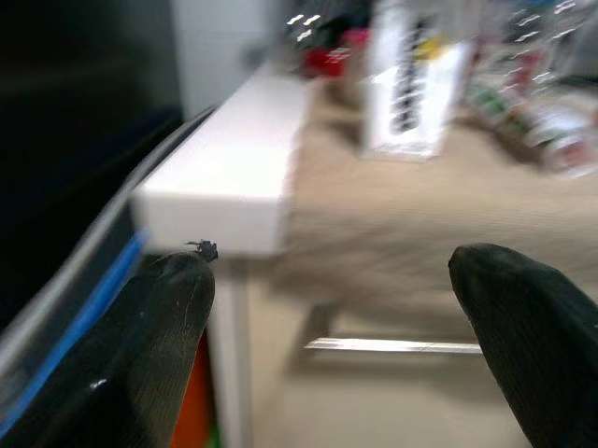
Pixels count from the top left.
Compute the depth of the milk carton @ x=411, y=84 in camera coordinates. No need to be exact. 231 mm.
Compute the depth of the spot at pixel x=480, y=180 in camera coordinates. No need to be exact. 225 mm.
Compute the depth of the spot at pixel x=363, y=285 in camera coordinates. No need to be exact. 218 mm.
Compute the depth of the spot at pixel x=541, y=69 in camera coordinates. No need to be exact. 363 mm.
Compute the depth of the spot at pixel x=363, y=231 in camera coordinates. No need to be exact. 202 mm.
